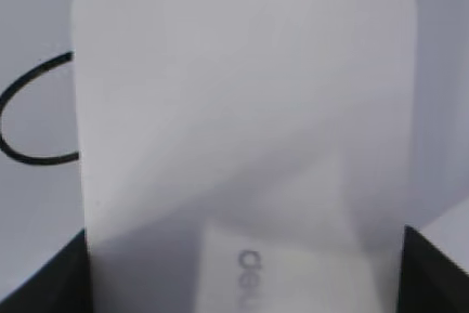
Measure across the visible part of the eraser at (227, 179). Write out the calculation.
True size ≈ 6.1 cm
Opposite edges: (81, 179), (406, 179)
Apparent size = 406 - 81 = 325 px
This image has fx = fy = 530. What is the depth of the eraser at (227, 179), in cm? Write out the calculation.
Distance = focal length · true size / apparent size = 530 · 6.1 / 325 = 9.9 cm
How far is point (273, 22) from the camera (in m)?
0.09
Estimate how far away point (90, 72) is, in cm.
9.4
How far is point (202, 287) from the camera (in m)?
0.10
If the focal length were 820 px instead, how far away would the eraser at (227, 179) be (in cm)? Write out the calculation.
Distance = focal length · true size / apparent size = 820 · 6.1 / 325 = 15.4 cm
